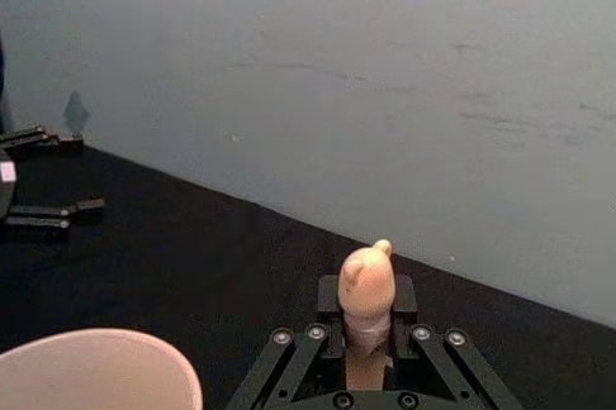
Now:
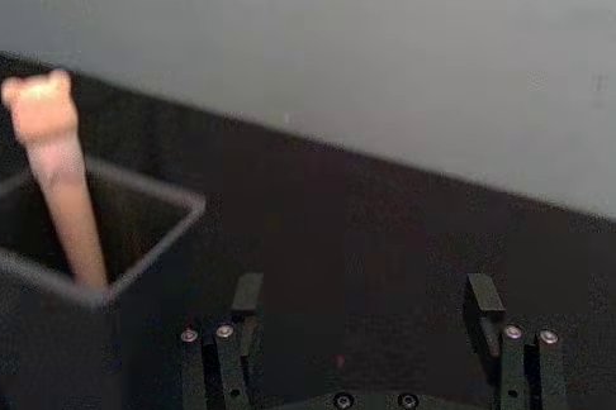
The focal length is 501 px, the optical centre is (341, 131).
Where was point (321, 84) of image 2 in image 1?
[488, 226]
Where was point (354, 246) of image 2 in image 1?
[542, 408]
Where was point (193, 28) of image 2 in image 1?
[366, 169]
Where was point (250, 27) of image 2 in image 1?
[420, 171]
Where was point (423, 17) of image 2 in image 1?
[598, 168]
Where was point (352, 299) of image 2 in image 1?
out of view
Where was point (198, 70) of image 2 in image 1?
[367, 206]
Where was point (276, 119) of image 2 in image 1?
[441, 257]
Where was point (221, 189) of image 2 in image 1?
hidden
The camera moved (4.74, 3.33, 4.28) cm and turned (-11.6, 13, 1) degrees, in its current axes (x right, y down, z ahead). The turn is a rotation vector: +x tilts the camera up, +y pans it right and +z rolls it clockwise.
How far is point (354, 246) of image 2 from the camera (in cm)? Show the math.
Same point in image 1: (542, 408)
Lens distortion: small
Corrected for the turn = (542, 408) rotated by (11.6, -13, -1) degrees = (412, 273)
Shift in x = 412 − 354 = 58 px
Pixels from centre = 412 − 341 = 71 px
Depth = (focal length × move right − pixels from centre × move ahead) / shift = (501 × 4.74 − 71 × 4.28) / 58 = (2374.74 − 303.88) / 58 = 2070.86 / 58 = 35.7 cm
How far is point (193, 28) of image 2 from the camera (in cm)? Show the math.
Same point in image 1: (366, 169)
Lens distortion: small
Corrected for the turn = (366, 169) rotated by (11.6, -13, -1) degrees = (251, 67)
Shift in x = 251 − 193 = 58 px
Pixels from centre = 251 − 341 = -90 px
Depth = (focal length × move right − pixels from centre × move ahead) / shift = (501 × 4.74 − (-90) × 4.28) / 58 = (2374.74 − (-385.2)) / 58 = 2759.94 / 58 = 47.6 cm
